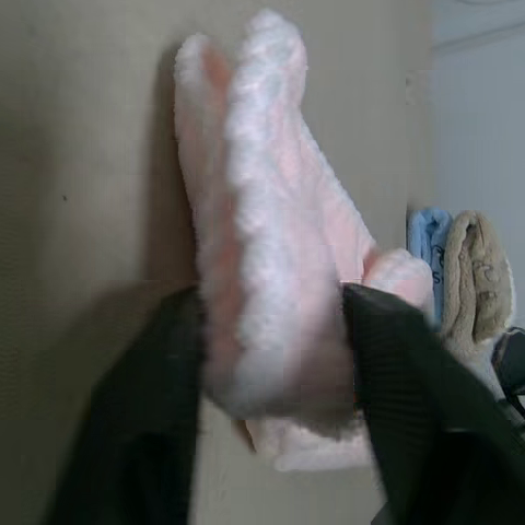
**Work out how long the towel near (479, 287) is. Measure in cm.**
It's about 16.0 cm long.

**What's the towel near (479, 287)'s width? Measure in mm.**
I'd put it at 78 mm.

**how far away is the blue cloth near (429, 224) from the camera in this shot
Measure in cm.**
Approximately 50.2 cm.

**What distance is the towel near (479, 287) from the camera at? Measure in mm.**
The towel near (479, 287) sits about 470 mm away.

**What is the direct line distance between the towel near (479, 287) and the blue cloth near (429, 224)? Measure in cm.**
They're about 8.9 cm apart.

